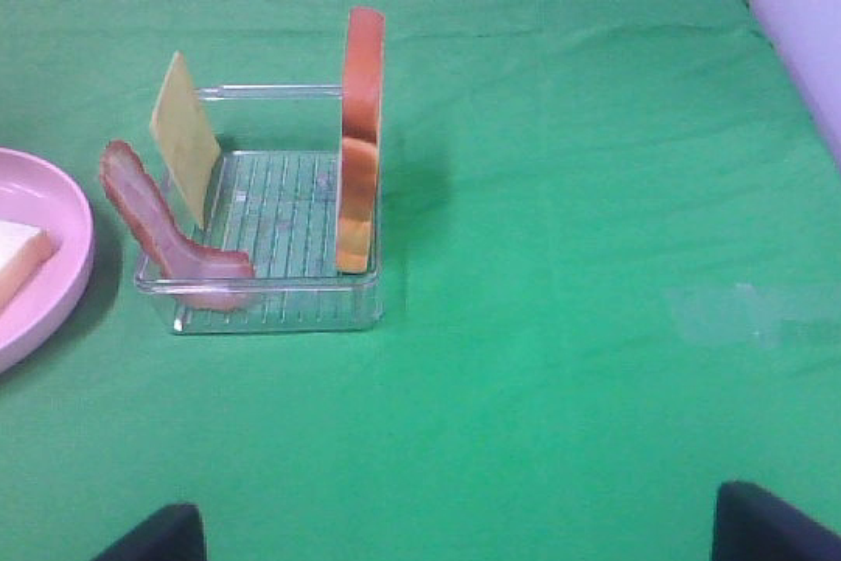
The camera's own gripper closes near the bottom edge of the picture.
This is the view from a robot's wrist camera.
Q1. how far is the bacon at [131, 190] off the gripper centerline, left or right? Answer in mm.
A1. 159 millimetres left

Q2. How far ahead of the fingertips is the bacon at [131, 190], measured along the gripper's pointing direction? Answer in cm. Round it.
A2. 31 centimetres

